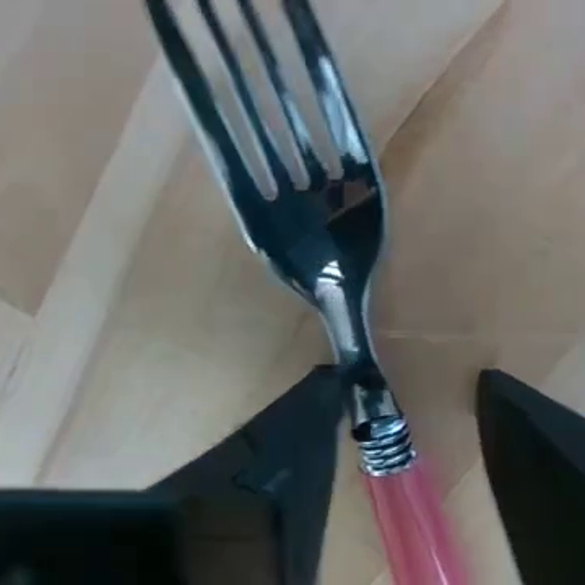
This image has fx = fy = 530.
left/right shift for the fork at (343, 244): left by 1 centimeter
